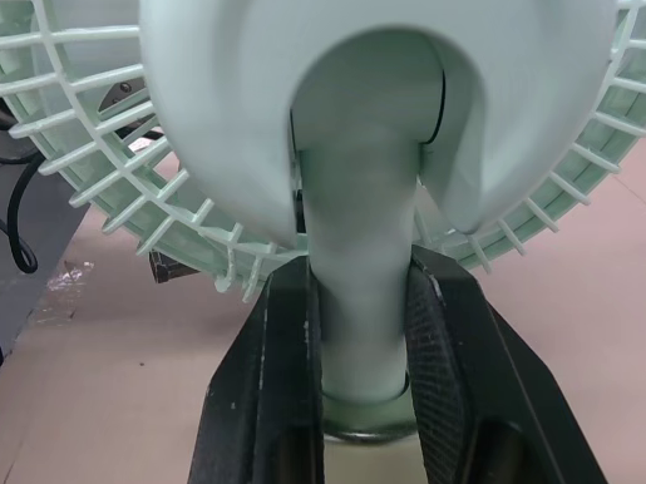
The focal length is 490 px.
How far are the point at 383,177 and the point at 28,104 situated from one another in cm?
6.3

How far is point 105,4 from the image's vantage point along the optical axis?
8.1cm

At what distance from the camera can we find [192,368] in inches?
9.04

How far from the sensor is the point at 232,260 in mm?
101

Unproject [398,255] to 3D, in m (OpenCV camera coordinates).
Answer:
(0.012, 0.002, 0.081)

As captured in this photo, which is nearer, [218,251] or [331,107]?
[331,107]

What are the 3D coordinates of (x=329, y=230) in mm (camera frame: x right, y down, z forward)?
(1, -2, 77)

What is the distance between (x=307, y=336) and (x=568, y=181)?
0.224ft

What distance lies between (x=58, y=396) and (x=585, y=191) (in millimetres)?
221

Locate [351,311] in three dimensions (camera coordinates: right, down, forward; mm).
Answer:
(5, 12, 85)

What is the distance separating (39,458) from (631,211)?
0.35 m

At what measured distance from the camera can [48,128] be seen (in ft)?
0.28

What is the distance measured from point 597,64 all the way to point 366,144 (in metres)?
0.03

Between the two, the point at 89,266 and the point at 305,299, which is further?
the point at 89,266

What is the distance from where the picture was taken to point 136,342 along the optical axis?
0.24m

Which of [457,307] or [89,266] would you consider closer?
[457,307]

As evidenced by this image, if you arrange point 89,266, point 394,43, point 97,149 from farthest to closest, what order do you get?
point 89,266
point 97,149
point 394,43

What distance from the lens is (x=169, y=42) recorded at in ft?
0.18

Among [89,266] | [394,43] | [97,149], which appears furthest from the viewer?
[89,266]

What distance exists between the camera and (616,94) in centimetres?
9.5

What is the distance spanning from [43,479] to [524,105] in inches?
8.36

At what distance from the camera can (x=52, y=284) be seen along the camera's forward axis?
285mm

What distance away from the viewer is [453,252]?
4.29 inches
